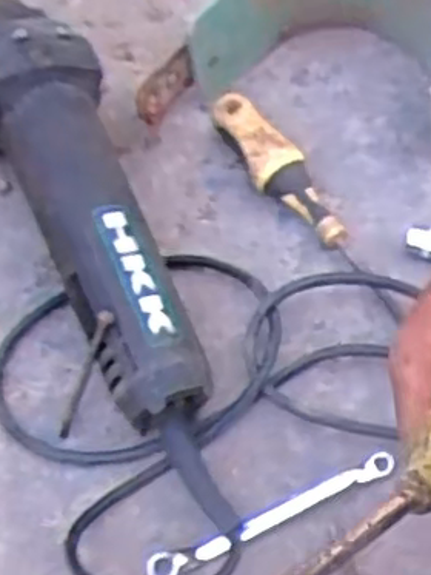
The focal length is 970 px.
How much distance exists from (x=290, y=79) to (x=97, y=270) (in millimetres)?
229

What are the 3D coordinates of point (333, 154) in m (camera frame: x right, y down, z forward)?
(0.075, -0.082, 0.624)

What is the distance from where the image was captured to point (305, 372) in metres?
0.541

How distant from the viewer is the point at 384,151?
616 mm

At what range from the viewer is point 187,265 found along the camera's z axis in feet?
1.898

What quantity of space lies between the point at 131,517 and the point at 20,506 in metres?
0.060

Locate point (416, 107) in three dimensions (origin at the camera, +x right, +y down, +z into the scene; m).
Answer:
(0.130, -0.115, 0.637)

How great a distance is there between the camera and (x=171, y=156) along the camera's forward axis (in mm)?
632

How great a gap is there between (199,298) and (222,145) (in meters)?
0.109

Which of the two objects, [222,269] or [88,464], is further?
[222,269]

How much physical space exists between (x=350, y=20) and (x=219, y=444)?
12.37 inches

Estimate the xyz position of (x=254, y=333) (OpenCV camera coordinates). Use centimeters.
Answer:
(2.2, 2.6, 53.5)

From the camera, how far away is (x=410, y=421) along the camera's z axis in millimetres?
260

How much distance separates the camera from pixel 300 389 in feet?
1.771

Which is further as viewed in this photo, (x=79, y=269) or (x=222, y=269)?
(x=222, y=269)

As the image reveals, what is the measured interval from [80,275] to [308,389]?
0.455ft

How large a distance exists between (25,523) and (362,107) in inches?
13.24

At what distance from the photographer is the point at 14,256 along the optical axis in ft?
1.973

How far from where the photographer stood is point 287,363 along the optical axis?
553 millimetres

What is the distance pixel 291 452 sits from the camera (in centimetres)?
51.6
